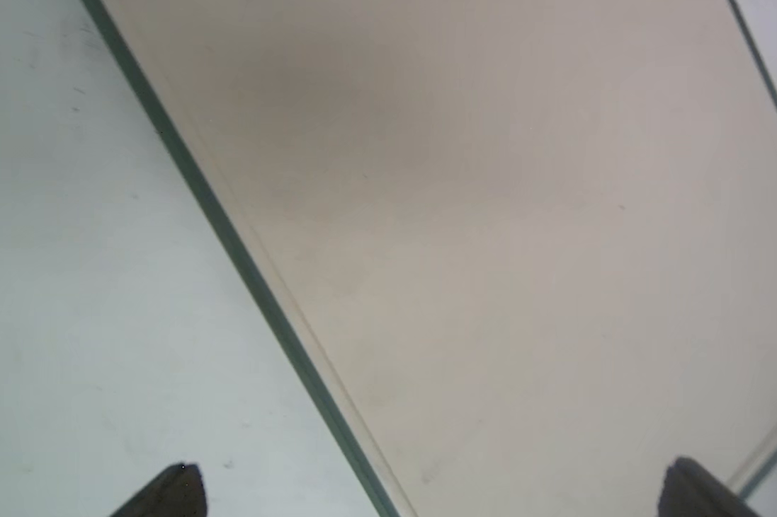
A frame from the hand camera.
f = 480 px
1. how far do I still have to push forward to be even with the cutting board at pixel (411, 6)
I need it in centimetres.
The remaining forward travel before the fingers are even with the cutting board at pixel (411, 6) is 16.4 cm.
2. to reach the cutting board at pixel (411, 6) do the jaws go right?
No
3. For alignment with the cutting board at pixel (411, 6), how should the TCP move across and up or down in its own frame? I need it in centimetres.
The sideways and vertical offset from the gripper's axis to the cutting board at pixel (411, 6) is 1.1 cm to the left and 7.0 cm up.
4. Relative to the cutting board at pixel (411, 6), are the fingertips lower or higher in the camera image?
The fingertips are lower in the camera image.
